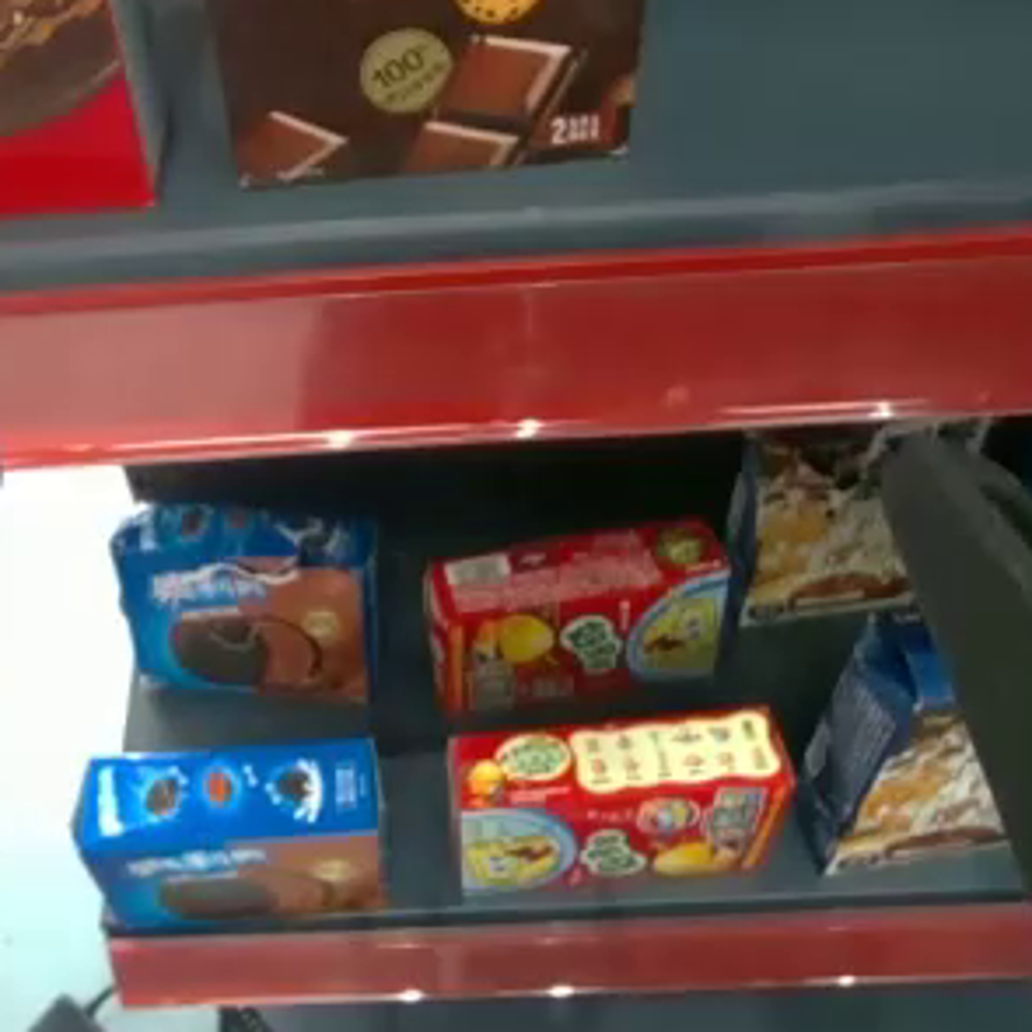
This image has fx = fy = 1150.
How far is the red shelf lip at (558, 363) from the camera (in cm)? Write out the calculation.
Real span ≈ 3.9 cm
Edge pixels: (553, 257), (563, 435)
Apparent span = √((563 − 553)² + (435 − 257)²) = 178 px
Depth = focal length × real span / apparent span = 1150 × 3.9 / 178 = 25.2 cm
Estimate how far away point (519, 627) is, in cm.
55.2
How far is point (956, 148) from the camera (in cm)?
24.6
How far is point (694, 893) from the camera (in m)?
0.521
